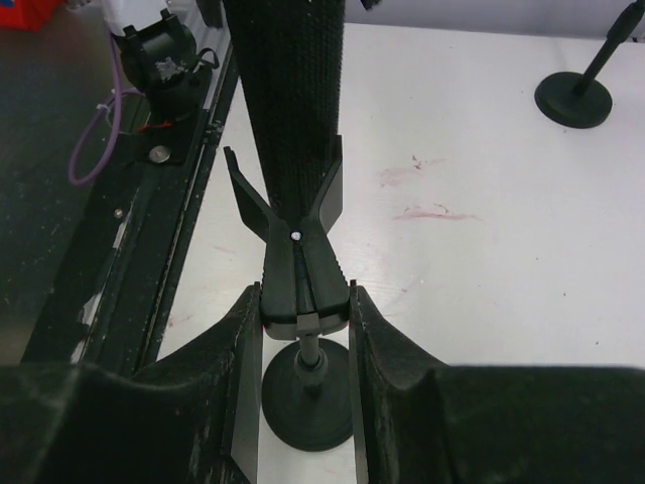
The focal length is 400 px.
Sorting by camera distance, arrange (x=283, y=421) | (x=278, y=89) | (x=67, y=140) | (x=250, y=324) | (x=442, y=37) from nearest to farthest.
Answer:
1. (x=250, y=324)
2. (x=278, y=89)
3. (x=283, y=421)
4. (x=67, y=140)
5. (x=442, y=37)

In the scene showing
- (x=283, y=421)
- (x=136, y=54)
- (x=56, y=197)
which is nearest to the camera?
(x=283, y=421)

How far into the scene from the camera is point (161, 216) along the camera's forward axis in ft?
1.66

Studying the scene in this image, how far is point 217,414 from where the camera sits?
0.254 ft

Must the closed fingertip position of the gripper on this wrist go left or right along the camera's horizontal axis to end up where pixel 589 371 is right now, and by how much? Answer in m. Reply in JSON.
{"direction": "right", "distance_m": 0.029}

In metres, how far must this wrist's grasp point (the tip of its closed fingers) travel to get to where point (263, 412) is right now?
0.29

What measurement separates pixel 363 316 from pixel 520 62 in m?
0.70

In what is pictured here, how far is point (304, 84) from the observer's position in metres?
0.14

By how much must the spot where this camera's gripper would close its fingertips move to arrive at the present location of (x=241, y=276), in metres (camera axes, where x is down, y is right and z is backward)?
(0.019, -0.093, -0.320)

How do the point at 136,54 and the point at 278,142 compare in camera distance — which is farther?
the point at 136,54

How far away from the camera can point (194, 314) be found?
17.60 inches

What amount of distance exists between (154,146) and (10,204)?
0.20m

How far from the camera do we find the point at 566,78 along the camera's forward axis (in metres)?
0.61

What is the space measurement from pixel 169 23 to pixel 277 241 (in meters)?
0.45

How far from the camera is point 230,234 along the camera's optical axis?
0.49m

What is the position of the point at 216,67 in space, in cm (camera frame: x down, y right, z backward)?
(-28.6, -17.6, -63.4)

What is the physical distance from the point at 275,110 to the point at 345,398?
1.054ft

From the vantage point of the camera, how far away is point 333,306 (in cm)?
13.0

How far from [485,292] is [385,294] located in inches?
4.61

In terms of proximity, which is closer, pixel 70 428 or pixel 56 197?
pixel 70 428

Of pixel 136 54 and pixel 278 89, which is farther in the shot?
pixel 136 54

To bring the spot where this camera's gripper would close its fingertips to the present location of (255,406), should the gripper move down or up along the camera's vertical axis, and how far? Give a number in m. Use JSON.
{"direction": "down", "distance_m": 0.029}

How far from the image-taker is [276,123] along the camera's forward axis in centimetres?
15.6

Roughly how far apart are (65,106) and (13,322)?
338 mm

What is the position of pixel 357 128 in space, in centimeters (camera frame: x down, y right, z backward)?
(-16.9, 4.7, -57.9)

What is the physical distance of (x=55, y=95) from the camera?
60.5 cm

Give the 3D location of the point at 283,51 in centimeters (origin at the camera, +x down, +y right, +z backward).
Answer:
(-6.3, -1.4, -13.0)
